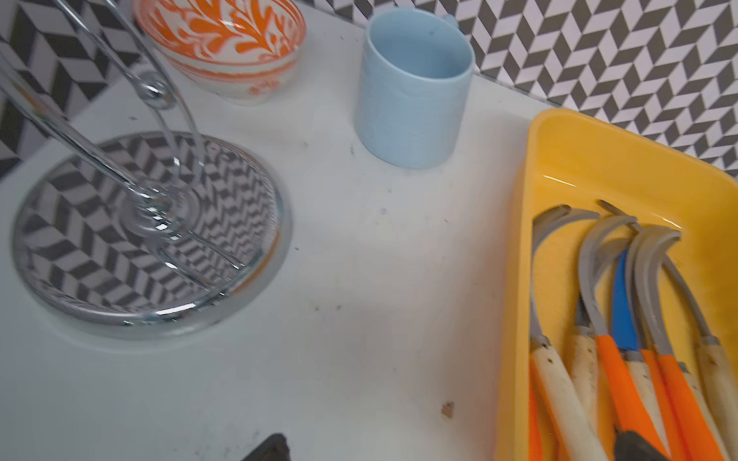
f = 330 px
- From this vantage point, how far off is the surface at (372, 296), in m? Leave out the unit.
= 0.252
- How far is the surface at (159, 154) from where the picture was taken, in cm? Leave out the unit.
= 29.5
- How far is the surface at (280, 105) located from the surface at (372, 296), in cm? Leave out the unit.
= 20.8
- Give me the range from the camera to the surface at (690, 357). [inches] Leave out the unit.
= 9.4
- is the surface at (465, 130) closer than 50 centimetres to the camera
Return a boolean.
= true
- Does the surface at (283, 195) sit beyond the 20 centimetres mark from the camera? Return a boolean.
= true
